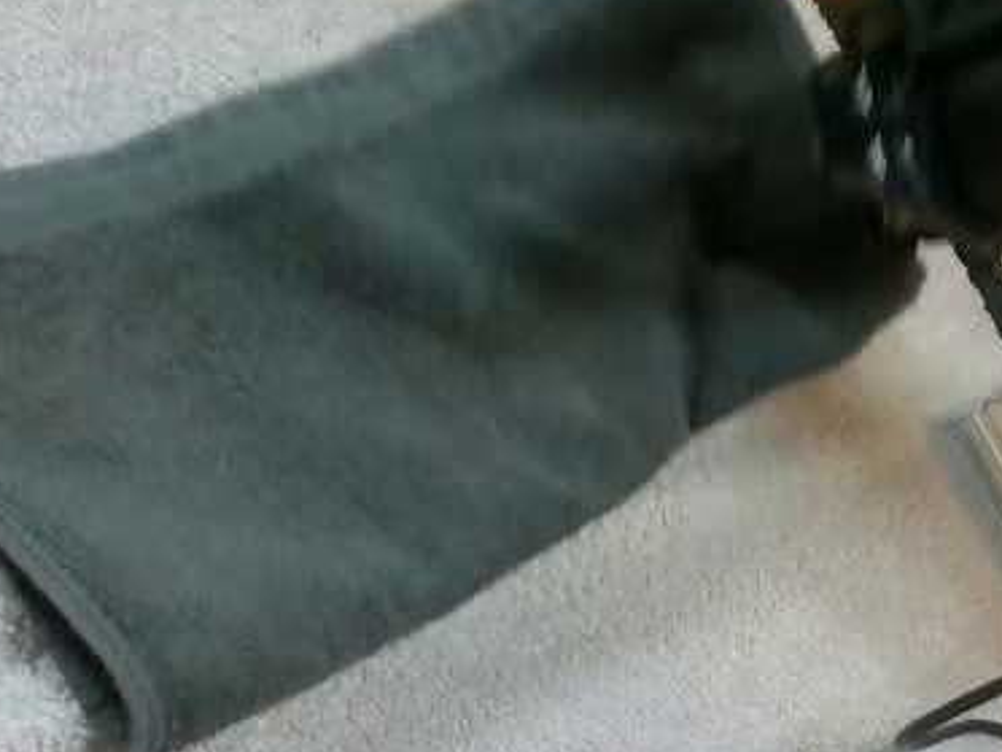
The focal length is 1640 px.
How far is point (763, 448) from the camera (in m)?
0.563
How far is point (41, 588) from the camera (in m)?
0.364
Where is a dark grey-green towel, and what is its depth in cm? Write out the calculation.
Position in the image: (273, 370)
Endpoints: (265, 90), (502, 571)
Size in the image = sqrt((502 - 265)^2 + (571 - 90)^2) = 536 px
Physical size: about 15.3 cm
Depth = focal length * physical size / size in the image = 1640 * 15.3 / 536 = 46.8 cm
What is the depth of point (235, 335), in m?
0.429
